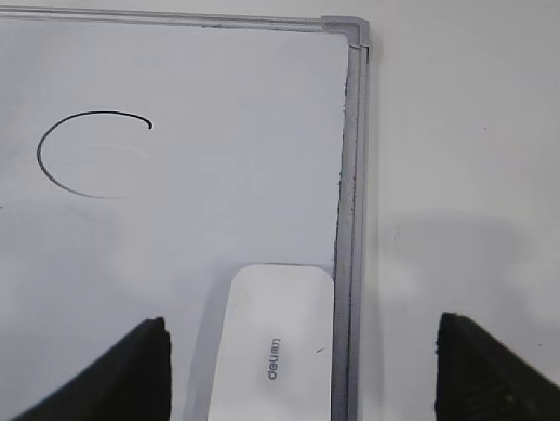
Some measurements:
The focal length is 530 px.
Prompt: Please report the left/right offset of the eraser from the gripper. Reply in plain English.
Response: Measured left/right from the fingertips, the eraser sits 1.4 cm left.

Prompt: In the wrist cam view, is the eraser up or down from where the gripper points, and by how much? Reply in plain English.
Response: In the wrist view, the vertical jog that puts the tool tip in line with the eraser is 10.6 cm down.

Prompt: pointing line of jaws within 3 cm of the blackboard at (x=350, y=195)
Response: no

Prompt: What is the depth value of the eraser? Reply in plain English.
Response: The image puts the eraser at a depth of 27.2 cm.

Prompt: How far forward of the tool tip is the blackboard, along the tool axis? Reply in plain English.
Response: In the pointing direction, the distance still to close between the jaws and the blackboard is 27.1 cm.

